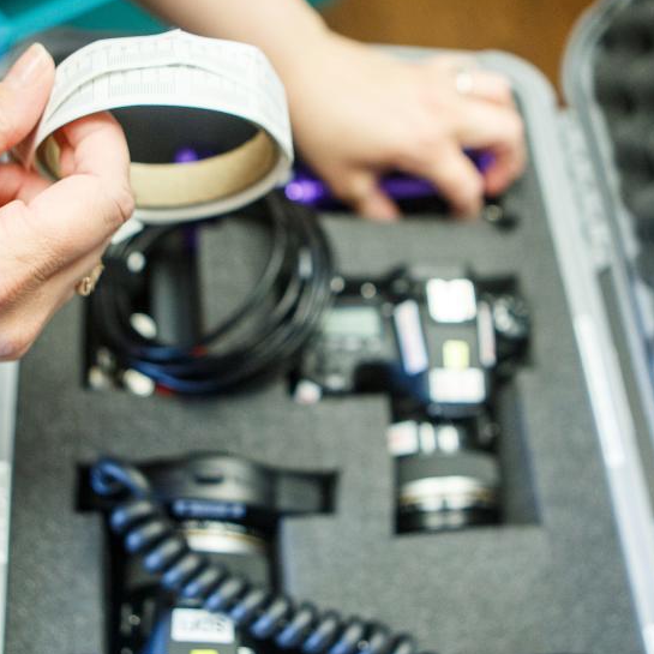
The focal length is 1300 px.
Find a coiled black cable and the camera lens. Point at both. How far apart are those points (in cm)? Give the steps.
Coiled black cable: pixel (276, 607), depth ≈ 68.1 cm
Camera lens: pixel (447, 491), depth ≈ 74.4 cm
Offset across the image ≈ 10.9 cm
Depth offset = 74.4 − 68.1 = 6.3 cm
Distance = √(offset across the image² + depth offset²) = √(10.9² + 6.3²) = 12.6 cm
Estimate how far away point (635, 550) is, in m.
0.745
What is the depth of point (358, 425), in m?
0.764
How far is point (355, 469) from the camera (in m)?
0.752
